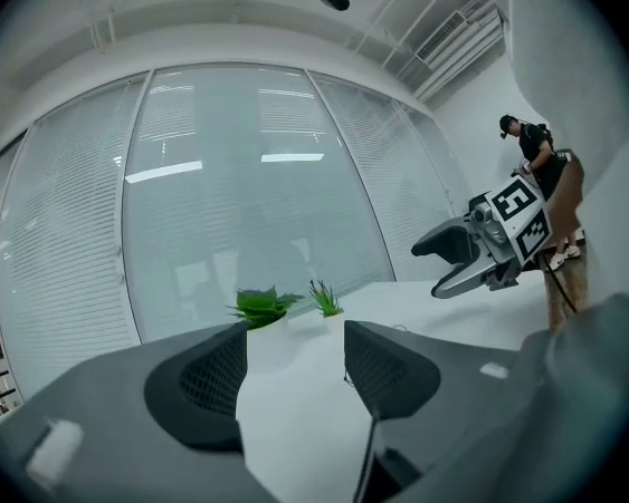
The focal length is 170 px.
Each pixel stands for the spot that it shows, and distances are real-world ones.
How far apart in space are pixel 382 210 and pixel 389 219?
6.1cm

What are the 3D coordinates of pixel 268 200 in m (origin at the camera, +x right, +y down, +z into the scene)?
(-0.174, -0.196, 0.610)

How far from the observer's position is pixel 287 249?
0.614m

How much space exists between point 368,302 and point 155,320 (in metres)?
0.679

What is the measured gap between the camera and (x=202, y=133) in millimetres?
529

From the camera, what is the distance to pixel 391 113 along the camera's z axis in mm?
1223

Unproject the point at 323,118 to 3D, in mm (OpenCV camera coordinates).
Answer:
(64, -770, 818)

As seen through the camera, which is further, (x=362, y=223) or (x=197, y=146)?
(x=362, y=223)

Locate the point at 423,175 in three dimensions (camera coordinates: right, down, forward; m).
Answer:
(0.887, -0.594, 1.162)

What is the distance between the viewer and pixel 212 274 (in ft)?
1.620

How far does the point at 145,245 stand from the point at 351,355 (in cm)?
65.7

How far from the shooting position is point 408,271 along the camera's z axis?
859mm

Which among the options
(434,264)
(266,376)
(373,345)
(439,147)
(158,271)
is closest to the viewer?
(373,345)

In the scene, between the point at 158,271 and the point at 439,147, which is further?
the point at 439,147

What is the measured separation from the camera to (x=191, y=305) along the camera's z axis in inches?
17.71

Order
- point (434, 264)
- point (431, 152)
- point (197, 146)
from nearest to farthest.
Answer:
point (197, 146), point (434, 264), point (431, 152)

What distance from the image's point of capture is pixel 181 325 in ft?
1.395

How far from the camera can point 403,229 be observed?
903mm

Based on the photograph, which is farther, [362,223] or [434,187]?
[434,187]

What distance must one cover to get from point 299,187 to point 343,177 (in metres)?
0.252

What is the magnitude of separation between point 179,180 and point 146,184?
0.130 meters

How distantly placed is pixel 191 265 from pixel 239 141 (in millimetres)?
546

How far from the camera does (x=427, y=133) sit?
1.488 meters
